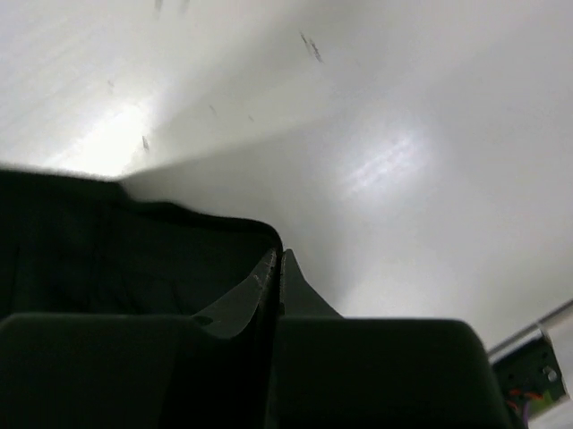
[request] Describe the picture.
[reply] A dark gripper is seen over a shiny, pale, scuffed surface, with a black cloth-like item at the left and part of a dark object with colored bits at the lower right.
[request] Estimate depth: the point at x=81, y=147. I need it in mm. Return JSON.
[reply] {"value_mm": 211}
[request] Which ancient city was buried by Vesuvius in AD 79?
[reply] Pompeii
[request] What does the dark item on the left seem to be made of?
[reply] It seems to be made of fabric.
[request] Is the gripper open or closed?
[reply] Closed, or nearly so
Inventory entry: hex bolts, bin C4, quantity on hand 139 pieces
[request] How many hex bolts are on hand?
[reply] 139 pieces
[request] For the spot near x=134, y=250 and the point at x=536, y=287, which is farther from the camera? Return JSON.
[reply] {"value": "point at x=536, y=287"}
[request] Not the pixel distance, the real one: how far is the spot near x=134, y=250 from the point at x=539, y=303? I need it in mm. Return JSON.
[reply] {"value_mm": 380}
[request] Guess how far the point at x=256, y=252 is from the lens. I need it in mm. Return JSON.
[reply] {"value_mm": 262}
